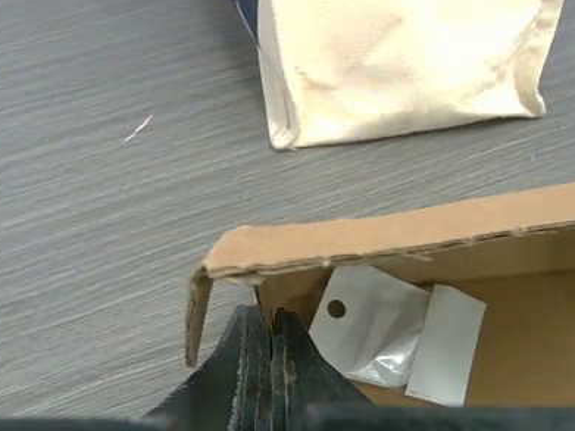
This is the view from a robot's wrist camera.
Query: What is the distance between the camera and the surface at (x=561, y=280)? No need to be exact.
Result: Approximately 9 inches.
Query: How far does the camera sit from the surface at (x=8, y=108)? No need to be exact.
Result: Approximately 14 inches.
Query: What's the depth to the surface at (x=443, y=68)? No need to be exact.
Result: Approximately 11 inches.
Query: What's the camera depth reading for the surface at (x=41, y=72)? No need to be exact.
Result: Approximately 15 inches.
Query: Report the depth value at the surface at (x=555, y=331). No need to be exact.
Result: Approximately 9 inches.
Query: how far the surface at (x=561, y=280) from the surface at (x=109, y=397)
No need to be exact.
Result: Approximately 8 inches.
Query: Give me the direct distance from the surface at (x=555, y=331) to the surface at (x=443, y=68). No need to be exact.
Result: Approximately 5 inches.
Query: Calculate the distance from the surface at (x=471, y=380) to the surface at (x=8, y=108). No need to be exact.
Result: Approximately 12 inches.
